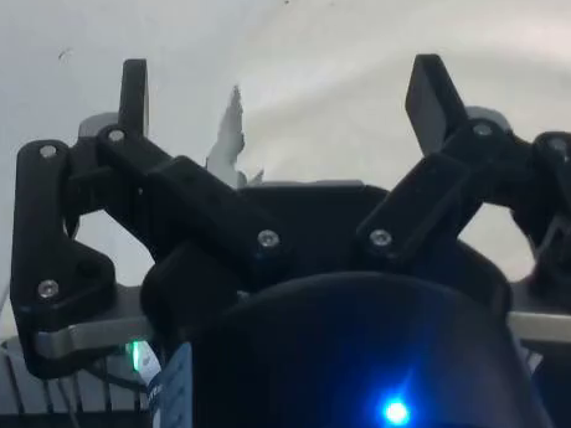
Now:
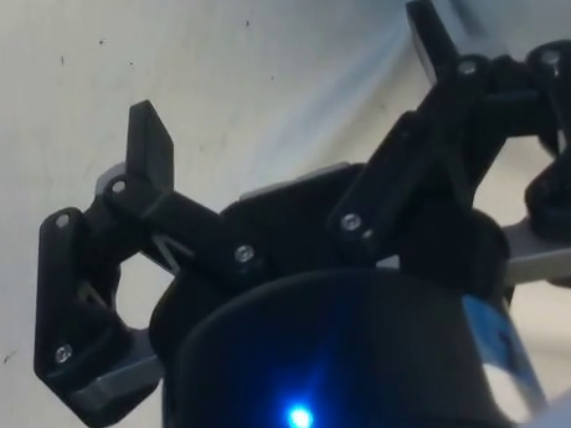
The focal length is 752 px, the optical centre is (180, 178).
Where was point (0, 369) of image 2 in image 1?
[57, 59]
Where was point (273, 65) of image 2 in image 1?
out of view
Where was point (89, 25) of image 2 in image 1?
out of view
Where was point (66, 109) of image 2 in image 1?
out of view
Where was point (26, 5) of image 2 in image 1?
out of view
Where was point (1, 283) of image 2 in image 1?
out of view
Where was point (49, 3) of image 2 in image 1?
out of view
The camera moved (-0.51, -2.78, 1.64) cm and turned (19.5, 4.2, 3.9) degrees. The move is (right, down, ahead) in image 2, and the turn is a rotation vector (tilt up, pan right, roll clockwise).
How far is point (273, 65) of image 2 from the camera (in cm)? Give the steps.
Match in image 1: out of view, so can't triangulate
Depth by eye ≈ 52.7 cm
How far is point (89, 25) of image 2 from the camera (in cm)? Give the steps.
Match in image 1: out of view, so can't triangulate
Depth by eye ≈ 49.9 cm
